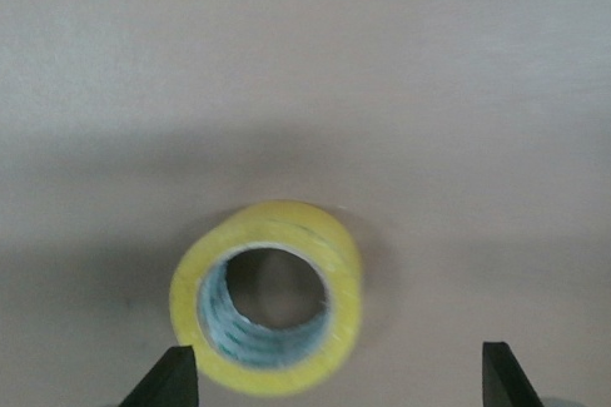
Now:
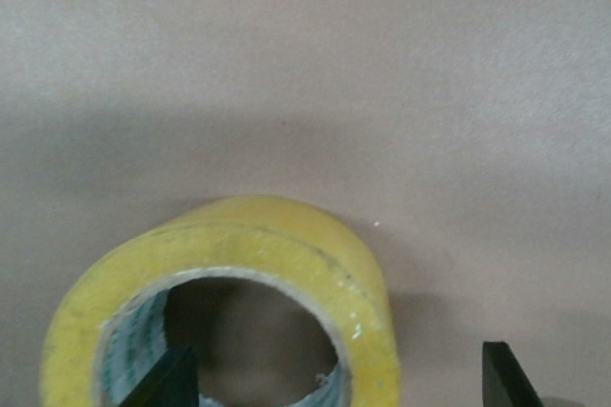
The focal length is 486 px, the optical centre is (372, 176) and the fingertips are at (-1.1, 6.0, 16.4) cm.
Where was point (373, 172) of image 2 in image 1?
[344, 170]
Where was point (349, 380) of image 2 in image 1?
[336, 312]
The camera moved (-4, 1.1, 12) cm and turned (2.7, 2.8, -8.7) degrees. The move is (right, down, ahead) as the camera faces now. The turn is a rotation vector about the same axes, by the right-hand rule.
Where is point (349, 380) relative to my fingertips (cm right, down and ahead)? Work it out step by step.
Same point in image 1: (336, 312)
Lens distortion: small
Without the rotation = (336, 312) rotated by (-2.7, -2.8, 8.7) degrees = (289, 329)
Disparity in x = 289 − 349 = -60 px
Pixels from centre = 289 − 372 = -83 px
Depth = (focal length × move right − pixels from centre × move ahead) ÷ disparity = (486 × (-4) − (-83) × 12) ÷ (-60) = (-1944 − (-996)) ÷ (-60) = -948 ÷ (-60) = 15.8 cm
Right of the camera = (x − centre x) × depth ÷ focal length = (349 − 372) × 15.8 ÷ 486 = -0.7 cm
Down from the camera = (y − centre y) × depth ÷ focal length = (380 − 176) × 15.8 ÷ 486 = 6.6 cm
Offset = (right, down, depth) − fingertips = (-0.7, 6.6, 15.8) − (-1.1, 6.0, 16.4) = (0.4, 0.6, -0.6) cm
Between the fingers? yes
